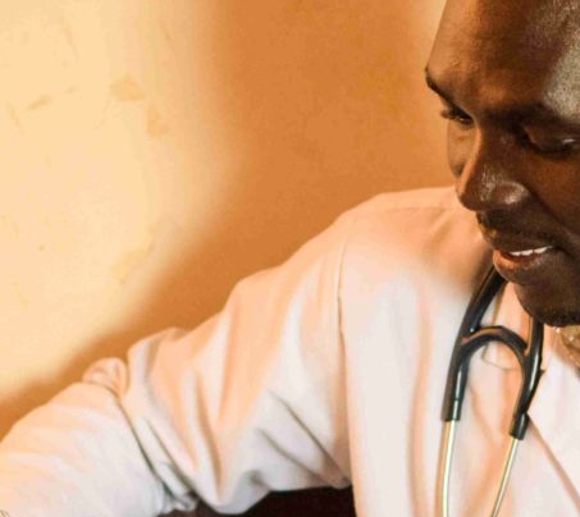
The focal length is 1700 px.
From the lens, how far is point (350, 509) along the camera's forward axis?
6.81 feet

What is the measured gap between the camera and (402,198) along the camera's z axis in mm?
1836

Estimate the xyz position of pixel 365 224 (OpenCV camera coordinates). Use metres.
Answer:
(0.08, -0.04, 1.81)

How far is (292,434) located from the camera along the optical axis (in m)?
1.84

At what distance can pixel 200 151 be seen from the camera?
1.98m

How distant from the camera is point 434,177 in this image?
2.10 m

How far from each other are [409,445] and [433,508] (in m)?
0.08

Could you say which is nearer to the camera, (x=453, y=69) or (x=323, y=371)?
(x=453, y=69)

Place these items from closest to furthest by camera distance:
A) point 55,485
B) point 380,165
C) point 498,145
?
point 498,145
point 55,485
point 380,165

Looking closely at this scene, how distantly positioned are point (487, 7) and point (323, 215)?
0.65 metres

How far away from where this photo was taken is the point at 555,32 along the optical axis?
1393 mm

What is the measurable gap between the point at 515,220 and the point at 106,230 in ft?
2.13

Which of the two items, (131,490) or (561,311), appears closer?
(561,311)

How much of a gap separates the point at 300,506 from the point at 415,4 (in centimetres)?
62

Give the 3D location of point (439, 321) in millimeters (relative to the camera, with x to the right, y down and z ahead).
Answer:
(151, 64, 1706)

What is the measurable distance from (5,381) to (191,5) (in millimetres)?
476

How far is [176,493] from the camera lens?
1.88 m

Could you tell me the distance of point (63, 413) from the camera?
1.81 meters

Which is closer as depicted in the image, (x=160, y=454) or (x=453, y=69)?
(x=453, y=69)

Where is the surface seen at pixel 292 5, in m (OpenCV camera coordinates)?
(0.00, -0.29, 1.98)

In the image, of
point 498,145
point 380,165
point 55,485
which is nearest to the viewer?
point 498,145

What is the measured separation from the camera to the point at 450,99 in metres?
1.47

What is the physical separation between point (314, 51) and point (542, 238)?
62 centimetres
